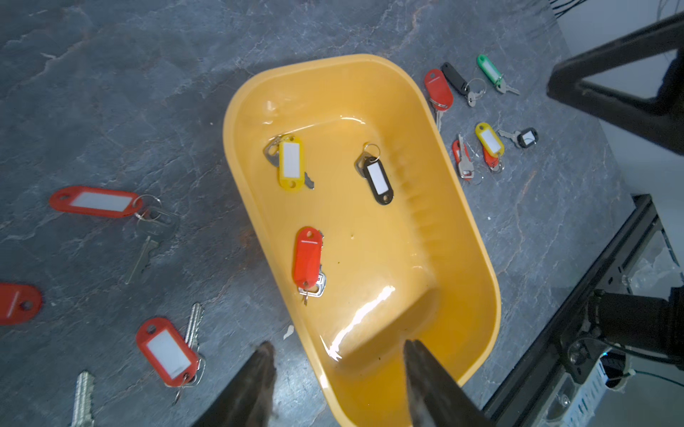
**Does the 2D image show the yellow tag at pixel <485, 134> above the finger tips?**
Yes.

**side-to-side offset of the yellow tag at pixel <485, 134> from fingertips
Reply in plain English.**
For the fingers to line up with the yellow tag at pixel <485, 134>, the hand should shift 19.2 cm to the right.

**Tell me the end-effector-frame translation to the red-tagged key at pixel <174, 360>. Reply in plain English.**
Using the gripper's own axes, the move from the fingertips to the red-tagged key at pixel <174, 360> is 11.6 cm to the left, 7.3 cm down and 4.4 cm forward.

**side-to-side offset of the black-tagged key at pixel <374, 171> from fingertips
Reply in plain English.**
For the fingers to line up with the black-tagged key at pixel <374, 171>, the hand should shift 3.5 cm to the right.

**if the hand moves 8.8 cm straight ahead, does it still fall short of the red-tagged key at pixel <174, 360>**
No.

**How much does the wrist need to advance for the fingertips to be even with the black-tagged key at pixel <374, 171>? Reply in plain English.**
The forward offset of the black-tagged key at pixel <374, 171> from the gripper's fingertips along the gripper's axis is 17.4 cm.

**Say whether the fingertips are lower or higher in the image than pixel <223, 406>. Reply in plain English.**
The fingertips are higher in the image.

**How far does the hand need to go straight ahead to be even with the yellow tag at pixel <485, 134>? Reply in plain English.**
Moving straight along its axis, the tool tip reaches the level of the yellow tag at pixel <485, 134> after 26.3 cm.

